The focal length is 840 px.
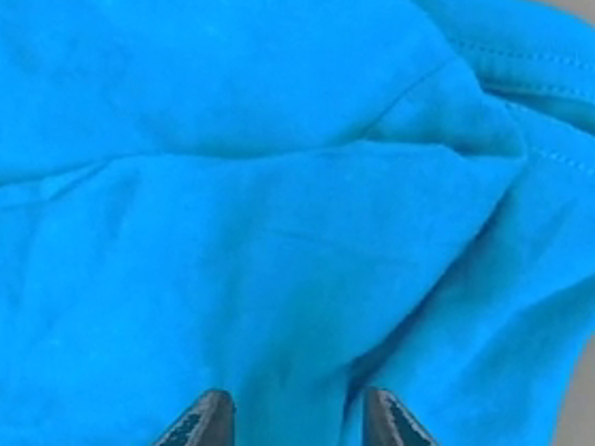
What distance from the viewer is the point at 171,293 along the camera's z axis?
7.23 inches

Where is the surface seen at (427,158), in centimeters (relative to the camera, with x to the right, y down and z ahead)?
(2.9, -1.4, 18.9)

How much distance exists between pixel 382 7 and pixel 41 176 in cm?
8.6

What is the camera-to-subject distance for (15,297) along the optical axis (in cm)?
18.1

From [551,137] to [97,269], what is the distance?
4.25 inches

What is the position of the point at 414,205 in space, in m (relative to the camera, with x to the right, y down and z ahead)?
(0.026, -0.004, 0.188)

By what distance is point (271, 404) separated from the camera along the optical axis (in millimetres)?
184

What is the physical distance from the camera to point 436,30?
199 mm

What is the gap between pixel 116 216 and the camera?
18.5 cm

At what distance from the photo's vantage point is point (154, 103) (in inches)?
7.57

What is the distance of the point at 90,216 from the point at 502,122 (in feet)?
0.313

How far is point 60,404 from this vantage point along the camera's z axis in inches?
7.09

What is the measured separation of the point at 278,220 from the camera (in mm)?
186

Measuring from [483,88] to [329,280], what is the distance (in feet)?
0.197

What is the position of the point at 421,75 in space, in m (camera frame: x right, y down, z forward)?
(0.029, -0.034, 0.196)

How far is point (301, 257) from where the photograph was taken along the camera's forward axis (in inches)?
7.32

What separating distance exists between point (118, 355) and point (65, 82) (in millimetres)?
62

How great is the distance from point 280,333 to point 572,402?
3.08 inches
